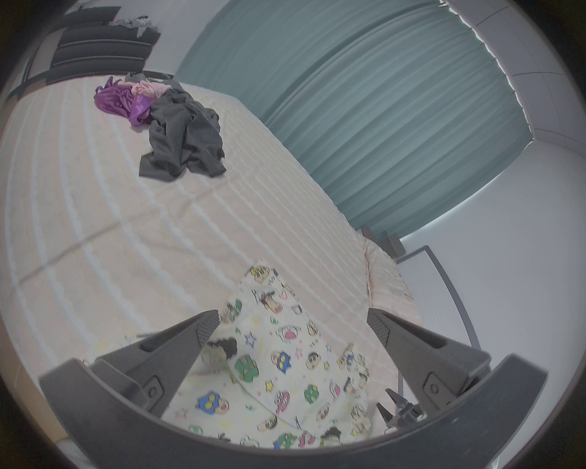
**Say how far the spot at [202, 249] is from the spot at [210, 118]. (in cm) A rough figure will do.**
about 50 centimetres

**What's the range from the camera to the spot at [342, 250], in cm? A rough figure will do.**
about 81 centimetres

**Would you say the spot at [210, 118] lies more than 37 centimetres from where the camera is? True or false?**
true

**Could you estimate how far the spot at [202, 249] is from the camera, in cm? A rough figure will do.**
about 29 centimetres

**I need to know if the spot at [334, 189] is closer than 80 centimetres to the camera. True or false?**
false

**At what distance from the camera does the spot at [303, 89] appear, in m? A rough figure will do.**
about 1.04 metres

